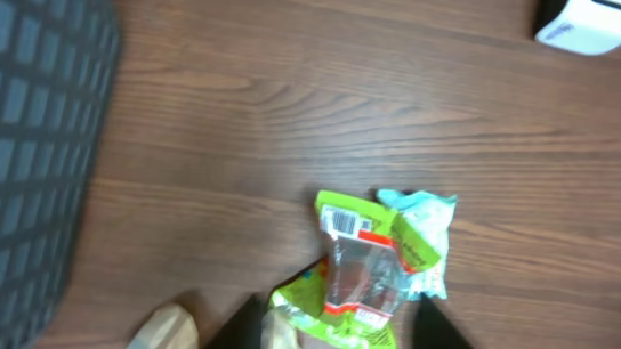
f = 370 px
The depth of the spot at pixel <304, 152> exceeds that of the spot at pixel <37, 270> by 0.102 meters.
The distance from the camera to the spot at pixel <321, 139> is 0.403 meters.
Relative to the camera, the spot at pixel <266, 134> sits at a depth of 0.399 meters.
The depth at the spot at pixel <138, 250> is 0.393 meters.
The estimated distance from the spot at pixel <449, 80> to the spot at pixel <565, 178> is 0.185 meters.
The z-distance from the camera to the spot at pixel <565, 178> is 0.421 meters.
A straight line from the spot at pixel <37, 270> to the spot at pixel <304, 152> would be 0.252 meters long.
From the look of it, the spot at pixel <449, 80> is 0.411 meters from the camera.
